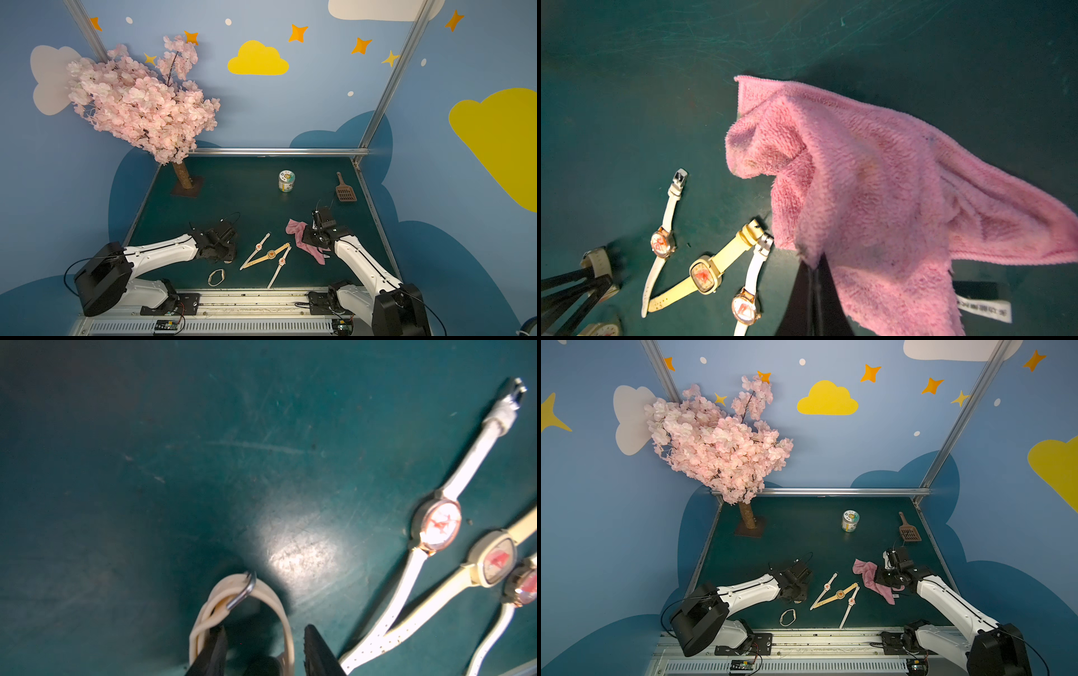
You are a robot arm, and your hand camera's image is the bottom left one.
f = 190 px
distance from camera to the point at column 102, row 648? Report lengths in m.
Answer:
0.089 m from the camera.
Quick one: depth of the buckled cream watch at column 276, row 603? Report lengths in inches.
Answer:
Approximately 3.7 in.
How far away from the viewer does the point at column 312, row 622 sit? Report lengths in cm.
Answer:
11.3 cm from the camera.
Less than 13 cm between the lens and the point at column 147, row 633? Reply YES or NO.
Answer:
YES.
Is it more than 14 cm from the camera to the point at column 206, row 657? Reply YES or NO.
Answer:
NO.
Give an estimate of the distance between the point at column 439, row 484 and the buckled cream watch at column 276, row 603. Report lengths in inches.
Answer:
Close to 4.6 in.
